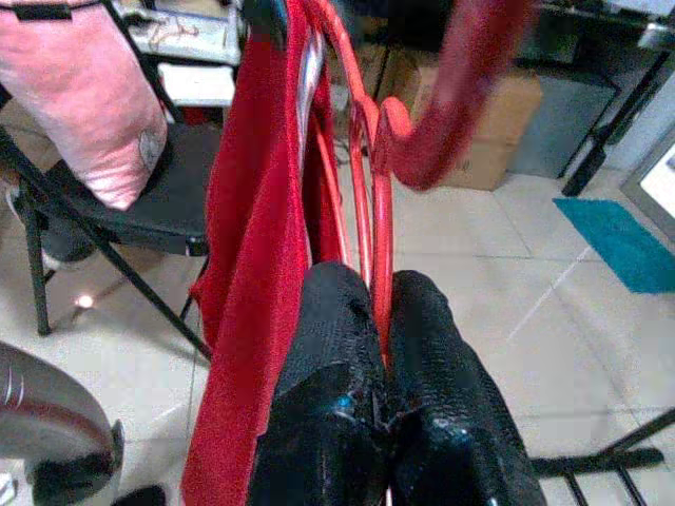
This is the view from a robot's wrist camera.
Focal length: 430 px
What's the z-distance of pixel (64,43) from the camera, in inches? Approximately 25.4 in
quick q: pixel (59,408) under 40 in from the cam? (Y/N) Y
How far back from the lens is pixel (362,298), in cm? Approximately 7.5 cm
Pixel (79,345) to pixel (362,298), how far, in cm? Approximately 109.6 cm
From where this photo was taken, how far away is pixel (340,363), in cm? Approximately 6.2 cm
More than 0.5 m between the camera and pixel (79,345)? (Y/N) Y
